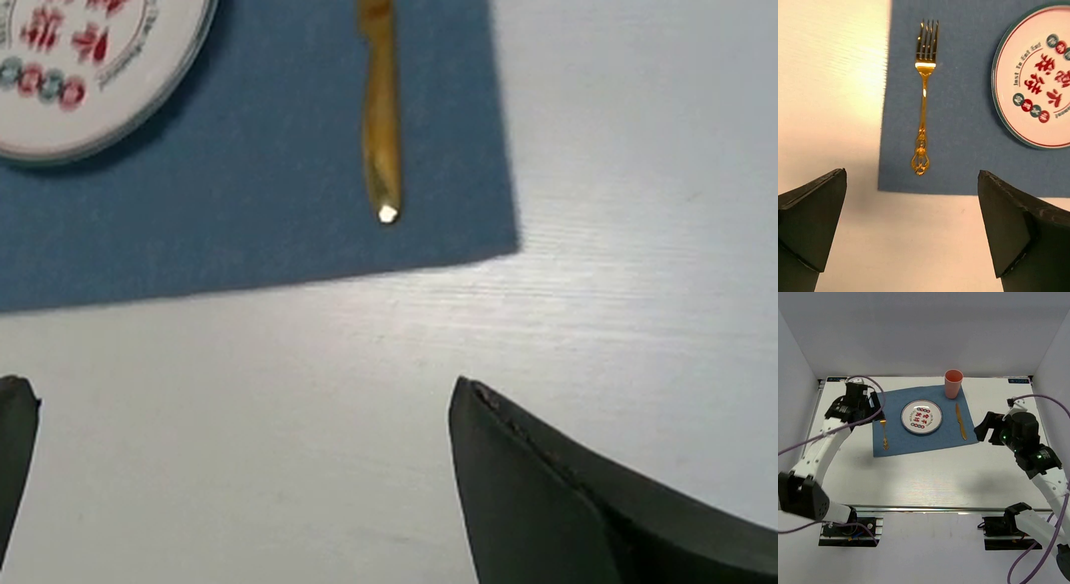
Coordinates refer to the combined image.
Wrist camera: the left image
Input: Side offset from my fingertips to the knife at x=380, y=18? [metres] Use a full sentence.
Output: The lateral shift required before the jaws line up with the knife at x=380, y=18 is 0.058 metres right.
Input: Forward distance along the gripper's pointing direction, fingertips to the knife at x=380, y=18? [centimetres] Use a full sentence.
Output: Counting only the direction the gripper points, the knife at x=380, y=18 is ahead of the jaw tips by 28.5 centimetres.
